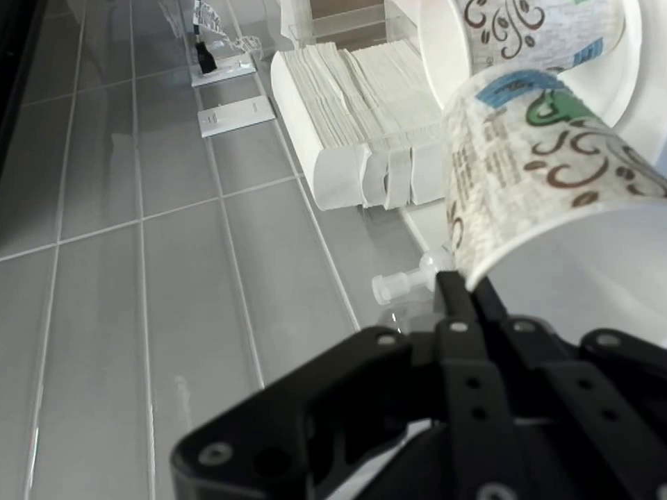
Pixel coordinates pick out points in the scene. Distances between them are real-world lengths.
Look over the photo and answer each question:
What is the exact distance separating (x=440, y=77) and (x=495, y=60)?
0.050 metres

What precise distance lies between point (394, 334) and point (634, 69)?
282 millimetres

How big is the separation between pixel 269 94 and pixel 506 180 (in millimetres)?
703

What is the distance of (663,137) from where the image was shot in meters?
0.314

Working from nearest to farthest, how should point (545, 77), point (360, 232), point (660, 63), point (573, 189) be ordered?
point (573, 189) < point (545, 77) < point (660, 63) < point (360, 232)

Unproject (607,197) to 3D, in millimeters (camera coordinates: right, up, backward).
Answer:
(75, 14, -136)

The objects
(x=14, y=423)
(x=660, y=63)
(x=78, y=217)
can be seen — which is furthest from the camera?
(x=78, y=217)

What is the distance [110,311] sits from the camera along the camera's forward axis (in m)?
0.549

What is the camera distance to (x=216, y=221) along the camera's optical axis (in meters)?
0.625

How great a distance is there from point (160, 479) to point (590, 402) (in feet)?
0.242

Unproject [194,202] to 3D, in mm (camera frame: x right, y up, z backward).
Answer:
(-173, 59, -652)

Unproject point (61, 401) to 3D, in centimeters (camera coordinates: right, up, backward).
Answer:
(-24.8, -13.9, -48.5)

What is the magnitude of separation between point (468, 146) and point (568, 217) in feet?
0.210

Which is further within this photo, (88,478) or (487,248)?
(88,478)

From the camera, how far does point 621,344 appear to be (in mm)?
114

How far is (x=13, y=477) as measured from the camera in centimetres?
44.2

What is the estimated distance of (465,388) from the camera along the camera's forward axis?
0.310ft

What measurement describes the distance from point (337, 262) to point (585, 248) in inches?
14.73

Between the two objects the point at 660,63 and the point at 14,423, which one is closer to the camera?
the point at 660,63

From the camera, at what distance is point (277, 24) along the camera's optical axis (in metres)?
0.925

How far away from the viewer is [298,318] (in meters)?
0.514

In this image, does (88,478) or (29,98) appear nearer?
(88,478)

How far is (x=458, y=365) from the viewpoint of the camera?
0.335 ft
